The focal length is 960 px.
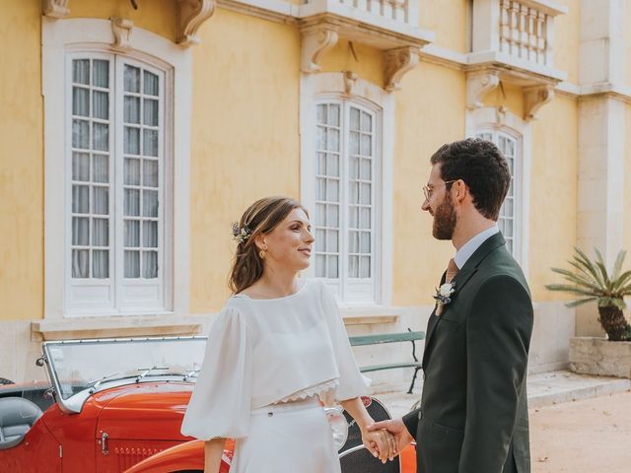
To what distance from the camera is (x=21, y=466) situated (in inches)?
221

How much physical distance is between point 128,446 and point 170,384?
0.49 metres

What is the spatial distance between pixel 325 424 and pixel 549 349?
1321 centimetres

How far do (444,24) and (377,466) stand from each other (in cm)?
1062

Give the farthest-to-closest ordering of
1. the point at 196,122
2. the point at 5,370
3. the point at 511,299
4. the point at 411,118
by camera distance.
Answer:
the point at 411,118
the point at 196,122
the point at 5,370
the point at 511,299

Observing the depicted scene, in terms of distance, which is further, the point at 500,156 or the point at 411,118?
the point at 411,118

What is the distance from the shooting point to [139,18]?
10.1 metres

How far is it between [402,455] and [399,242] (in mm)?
8880

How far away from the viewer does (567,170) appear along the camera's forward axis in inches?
671

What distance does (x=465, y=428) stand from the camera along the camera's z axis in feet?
9.89

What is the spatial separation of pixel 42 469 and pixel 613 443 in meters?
6.64

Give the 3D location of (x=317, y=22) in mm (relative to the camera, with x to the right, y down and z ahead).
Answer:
(30, -2621, 11695)

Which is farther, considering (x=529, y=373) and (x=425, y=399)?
(x=529, y=373)

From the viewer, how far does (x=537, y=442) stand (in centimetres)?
1001

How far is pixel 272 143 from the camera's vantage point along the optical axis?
38.0 ft

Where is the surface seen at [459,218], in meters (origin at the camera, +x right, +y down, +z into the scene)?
(0.50, -0.06, 3.32)

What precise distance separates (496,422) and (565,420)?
924cm

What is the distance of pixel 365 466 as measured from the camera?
179 inches

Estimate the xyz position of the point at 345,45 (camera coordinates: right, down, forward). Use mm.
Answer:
(397, -2517, 12625)

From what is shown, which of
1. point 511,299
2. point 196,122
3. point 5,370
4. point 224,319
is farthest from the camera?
point 196,122

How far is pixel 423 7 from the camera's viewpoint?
13.8 meters

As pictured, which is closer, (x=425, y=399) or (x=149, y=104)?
(x=425, y=399)

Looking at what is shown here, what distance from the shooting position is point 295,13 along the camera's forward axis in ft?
38.6
